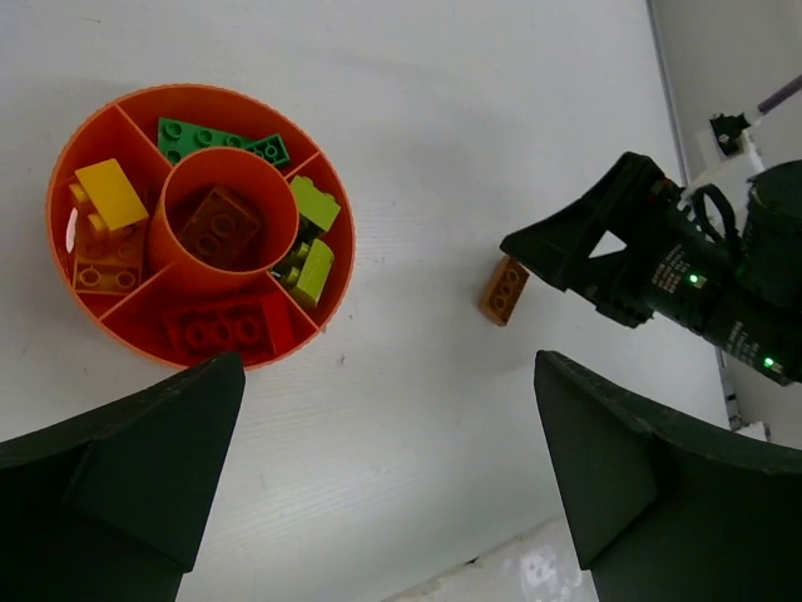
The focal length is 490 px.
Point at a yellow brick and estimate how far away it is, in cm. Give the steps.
Position in the image: (110, 195)
Edge pixels: (93, 164), (131, 225)
Span in pixels = sqrt((131 - 93)^2 + (225 - 164)^2) = 72 px
True span: about 3.2 cm
Depth = focal length * true span / span in pixels = 490 * 3.2 / 72 = 21.8 cm
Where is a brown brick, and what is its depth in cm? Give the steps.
Position in the image: (219, 226)
Edge pixels: (196, 209), (243, 249)
Span in pixels = sqrt((243 - 196)^2 + (249 - 209)^2) = 62 px
True span: about 3.2 cm
Depth = focal length * true span / span in pixels = 490 * 3.2 / 62 = 25.3 cm
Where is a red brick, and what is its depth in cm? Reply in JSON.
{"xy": [226, 329], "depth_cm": 25.9}
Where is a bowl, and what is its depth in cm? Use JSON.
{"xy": [328, 188], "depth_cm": 28.8}
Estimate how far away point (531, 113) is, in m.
0.53
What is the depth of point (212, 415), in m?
0.13
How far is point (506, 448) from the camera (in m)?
0.45
